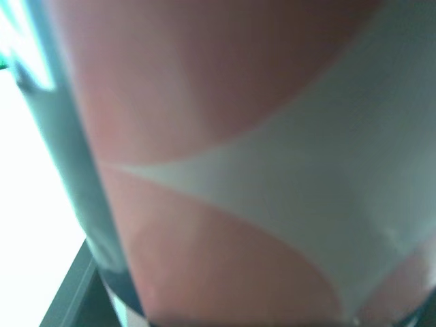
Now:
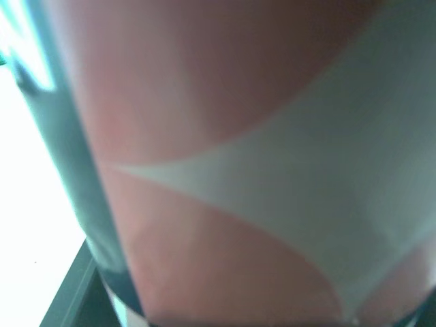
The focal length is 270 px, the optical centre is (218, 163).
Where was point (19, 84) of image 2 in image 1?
on the gripper
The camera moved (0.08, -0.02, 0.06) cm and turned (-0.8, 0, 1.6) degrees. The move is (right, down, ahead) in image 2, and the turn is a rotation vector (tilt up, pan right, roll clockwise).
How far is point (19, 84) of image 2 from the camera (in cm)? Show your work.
Match in image 1: it moves with the camera, so can't triangulate
Depth ~ 6.4 cm
